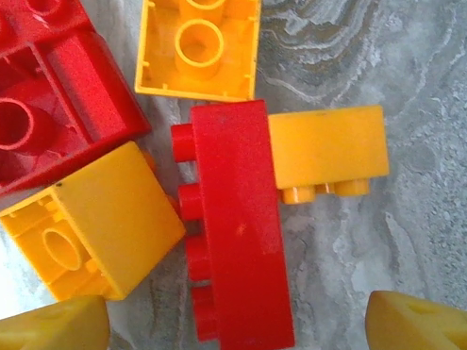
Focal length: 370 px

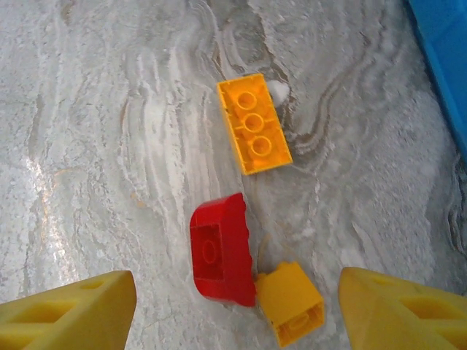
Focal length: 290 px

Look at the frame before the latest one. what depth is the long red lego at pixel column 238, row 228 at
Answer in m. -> 0.091
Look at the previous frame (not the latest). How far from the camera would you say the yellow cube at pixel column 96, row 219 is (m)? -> 0.085
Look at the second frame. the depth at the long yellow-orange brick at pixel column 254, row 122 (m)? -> 0.185
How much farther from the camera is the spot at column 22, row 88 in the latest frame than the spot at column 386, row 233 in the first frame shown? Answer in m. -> 0.064
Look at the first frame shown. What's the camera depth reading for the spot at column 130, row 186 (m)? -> 0.096
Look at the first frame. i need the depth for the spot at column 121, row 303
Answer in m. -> 0.117
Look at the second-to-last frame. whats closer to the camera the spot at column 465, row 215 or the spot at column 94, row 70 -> spot at column 94, row 70
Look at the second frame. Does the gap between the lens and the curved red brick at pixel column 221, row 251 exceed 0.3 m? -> no
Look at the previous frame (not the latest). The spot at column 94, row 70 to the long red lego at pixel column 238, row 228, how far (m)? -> 0.057
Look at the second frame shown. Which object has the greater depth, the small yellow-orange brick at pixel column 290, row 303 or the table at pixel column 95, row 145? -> table
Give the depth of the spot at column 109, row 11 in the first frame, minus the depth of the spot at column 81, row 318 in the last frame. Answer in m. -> 0.054
